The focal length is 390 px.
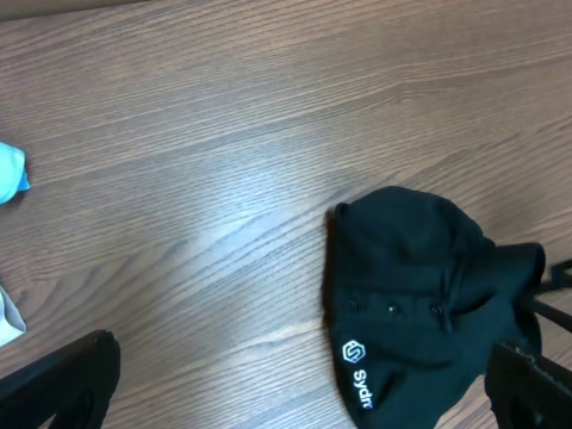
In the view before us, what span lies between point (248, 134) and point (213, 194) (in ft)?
0.252

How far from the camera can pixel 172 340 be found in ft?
1.256

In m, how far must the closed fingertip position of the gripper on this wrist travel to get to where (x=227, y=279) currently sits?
0.314

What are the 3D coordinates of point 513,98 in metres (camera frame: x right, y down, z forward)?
(0.309, -0.158, 0.509)

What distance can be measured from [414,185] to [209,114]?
250 millimetres

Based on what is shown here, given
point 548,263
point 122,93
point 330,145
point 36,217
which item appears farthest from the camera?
point 548,263

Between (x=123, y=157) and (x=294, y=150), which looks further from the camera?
(x=294, y=150)

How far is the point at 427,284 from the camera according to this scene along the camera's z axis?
0.386 meters

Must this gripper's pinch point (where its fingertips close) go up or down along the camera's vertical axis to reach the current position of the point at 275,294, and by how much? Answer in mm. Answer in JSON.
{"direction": "down", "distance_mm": 51}

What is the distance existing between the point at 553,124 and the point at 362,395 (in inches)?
17.64

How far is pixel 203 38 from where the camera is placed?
0.427 metres

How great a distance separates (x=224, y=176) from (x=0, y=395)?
0.356m

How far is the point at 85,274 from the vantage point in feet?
1.227

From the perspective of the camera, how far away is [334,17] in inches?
18.33

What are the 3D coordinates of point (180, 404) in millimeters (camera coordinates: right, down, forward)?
(-101, 184, 377)

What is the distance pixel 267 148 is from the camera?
0.427 meters

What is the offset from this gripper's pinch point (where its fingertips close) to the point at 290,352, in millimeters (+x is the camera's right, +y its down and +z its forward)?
(1, 110, 310)

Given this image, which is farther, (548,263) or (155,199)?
(548,263)

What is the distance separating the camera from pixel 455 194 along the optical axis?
471 mm

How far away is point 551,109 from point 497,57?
106 millimetres

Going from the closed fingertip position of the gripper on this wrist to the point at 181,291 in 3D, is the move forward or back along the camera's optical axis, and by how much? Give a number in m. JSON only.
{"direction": "forward", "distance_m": 0.295}

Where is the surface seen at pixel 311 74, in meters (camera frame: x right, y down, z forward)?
(0.030, -0.163, 0.450)

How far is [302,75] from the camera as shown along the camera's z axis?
0.447 metres

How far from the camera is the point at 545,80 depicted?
525 mm

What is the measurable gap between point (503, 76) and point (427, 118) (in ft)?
0.464

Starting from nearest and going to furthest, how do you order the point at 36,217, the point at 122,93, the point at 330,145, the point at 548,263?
the point at 36,217 < the point at 122,93 < the point at 330,145 < the point at 548,263
